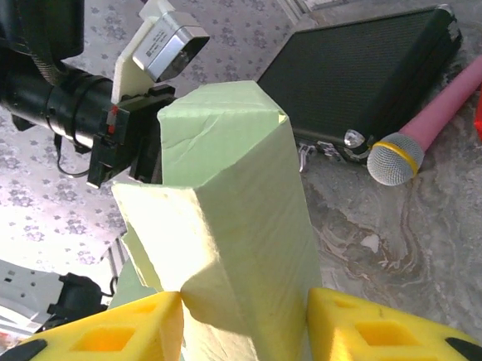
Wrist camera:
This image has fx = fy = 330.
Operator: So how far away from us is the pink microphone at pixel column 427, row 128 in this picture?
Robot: 33.6 centimetres.
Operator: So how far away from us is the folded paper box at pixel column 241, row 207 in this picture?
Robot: 6.6 centimetres.
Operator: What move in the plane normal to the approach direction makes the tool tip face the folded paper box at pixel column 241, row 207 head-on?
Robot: Left: 0.1 centimetres; up: 3.9 centimetres.
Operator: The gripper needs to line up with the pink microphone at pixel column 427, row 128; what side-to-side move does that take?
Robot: Right: 19.4 centimetres.
